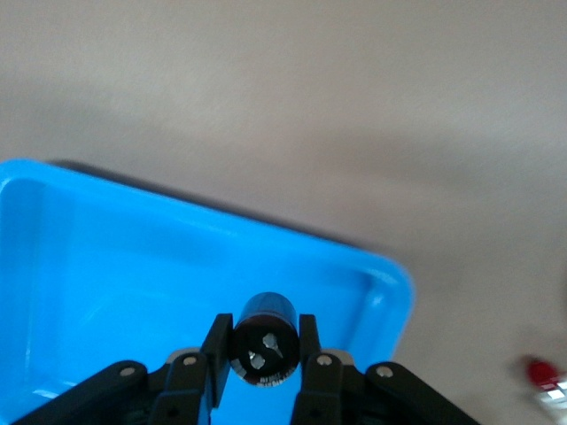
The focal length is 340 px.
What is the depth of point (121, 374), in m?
0.11
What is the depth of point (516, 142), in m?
0.26
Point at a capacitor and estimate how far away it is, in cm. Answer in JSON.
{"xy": [267, 355], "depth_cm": 14.1}
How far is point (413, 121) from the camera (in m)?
0.26
